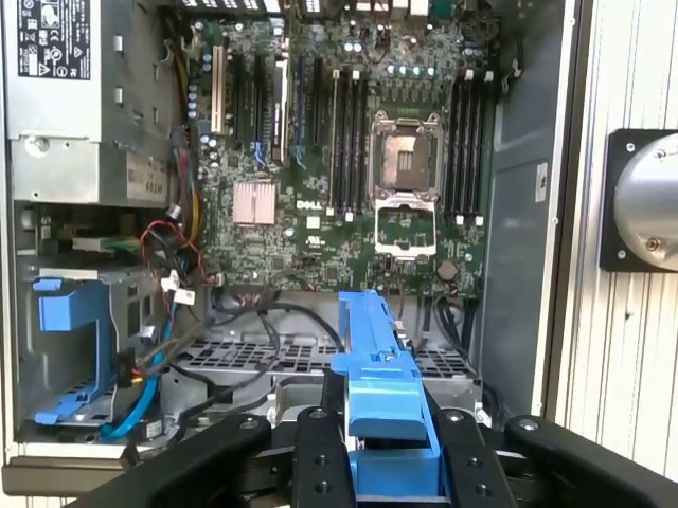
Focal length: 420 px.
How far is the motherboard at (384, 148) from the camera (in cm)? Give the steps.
Physical size ≈ 30.9 cm
Opposite edges: (195, 141), (488, 152)
Size in the image = √((488 - 195)² + (152 - 141)²) = 293 px
Depth = focal length · physical size / size in the image = 420 · 30.9 / 293 = 44.3 cm
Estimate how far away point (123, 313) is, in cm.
33.6
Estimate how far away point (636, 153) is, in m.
0.453
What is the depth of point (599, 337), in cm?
49.0
